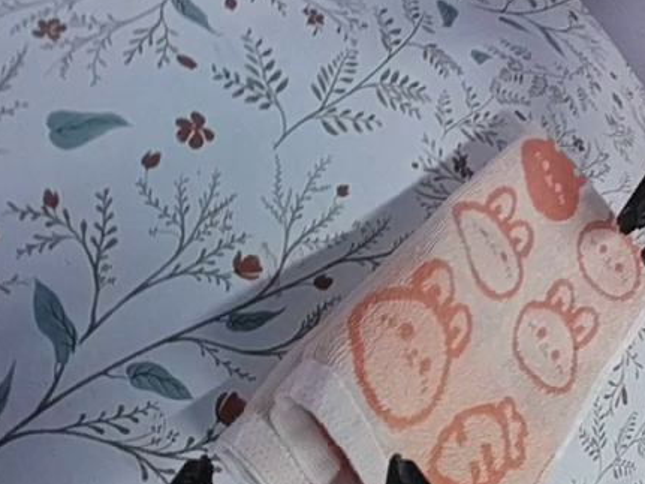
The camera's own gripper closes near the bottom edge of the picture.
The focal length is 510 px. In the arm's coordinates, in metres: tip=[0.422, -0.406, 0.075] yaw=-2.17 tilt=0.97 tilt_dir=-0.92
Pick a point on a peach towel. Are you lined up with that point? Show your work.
Peach towel: at (461, 364)
Going straight down, the gripper lands at: (224, 472)
Gap right in the picture ~ 0.092 m
Gap up in the picture ~ 0.037 m
Picture right, in the arm's axes = (cos(yaw), sin(yaw)) = (cos(-2.17), sin(-2.17)) = (-0.564, -0.826)
Picture up, in the arm's axes = (-sin(yaw), cos(yaw)) = (0.826, -0.564)
Move = gap right * picture right + gap up * picture up = 0.092 * (-0.564, -0.826) + 0.037 * (0.826, -0.564) = (-0.021, -0.097) m
Goal = tip + move = (0.422, -0.406) + (-0.021, -0.097) = (0.401, -0.503) m
Length of the move = sqrt((-0.021)**2 + (-0.097)**2) = 0.099 m
Lined up (within 0.02 m)? 0.099 >= 0.02, so no
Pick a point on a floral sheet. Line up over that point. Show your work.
Floral sheet: at (142, 110)
Going straight down, the gripper lands at: (224, 472)
Gap right in the picture ~ -0.037 m
Gap up in the picture ~ 0.134 m
Picture right, in the arm's axes = (cos(yaw), sin(yaw)) = (cos(-2.17), sin(-2.17)) = (-0.564, -0.826)
Picture up, in the arm's axes = (-sin(yaw), cos(yaw)) = (0.826, -0.564)
Move = gap right * picture right + gap up * picture up = -0.037 * (-0.564, -0.826) + 0.134 * (0.826, -0.564) = (0.132, -0.045) m
Goal = tip + move = (0.422, -0.406) + (0.132, -0.045) = (0.554, -0.451) m
Length of the move = sqrt(0.132**2 + (-0.045)**2) = 0.139 m
Lined up before moving (within 0.02 m)? 0.139 >= 0.02, so no
